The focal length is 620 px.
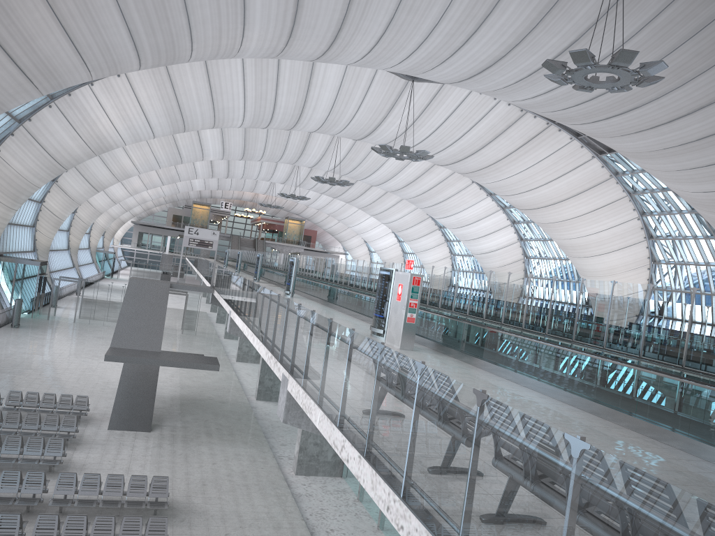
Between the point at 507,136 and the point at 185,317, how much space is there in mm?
27361

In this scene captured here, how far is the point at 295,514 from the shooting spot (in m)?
16.5

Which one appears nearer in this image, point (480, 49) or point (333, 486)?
point (333, 486)

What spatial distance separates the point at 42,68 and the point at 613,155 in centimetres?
3561

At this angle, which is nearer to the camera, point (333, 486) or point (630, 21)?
point (333, 486)

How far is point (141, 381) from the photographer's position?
24.6 meters

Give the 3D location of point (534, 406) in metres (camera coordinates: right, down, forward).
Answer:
(2.74, 2.15, 9.58)

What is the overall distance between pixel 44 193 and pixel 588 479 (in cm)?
5911

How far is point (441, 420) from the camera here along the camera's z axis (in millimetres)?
4283

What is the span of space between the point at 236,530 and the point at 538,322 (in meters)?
8.80

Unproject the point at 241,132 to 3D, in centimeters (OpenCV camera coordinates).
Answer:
(-1070, -1250, 5702)

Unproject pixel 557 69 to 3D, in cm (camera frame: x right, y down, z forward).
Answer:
(662, -657, 2049)

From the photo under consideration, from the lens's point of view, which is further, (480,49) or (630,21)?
(480,49)

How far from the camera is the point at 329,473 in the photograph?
20.1 m

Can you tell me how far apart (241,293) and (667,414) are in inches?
450

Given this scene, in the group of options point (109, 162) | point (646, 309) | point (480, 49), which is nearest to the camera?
point (646, 309)

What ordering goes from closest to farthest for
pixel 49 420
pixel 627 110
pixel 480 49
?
pixel 49 420
pixel 480 49
pixel 627 110

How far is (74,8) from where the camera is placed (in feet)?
68.7

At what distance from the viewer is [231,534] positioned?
14.8 meters

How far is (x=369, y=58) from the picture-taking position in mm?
29232

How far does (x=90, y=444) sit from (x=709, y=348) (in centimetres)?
1768

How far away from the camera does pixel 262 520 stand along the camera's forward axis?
15.8 meters

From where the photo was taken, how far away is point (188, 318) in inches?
1859
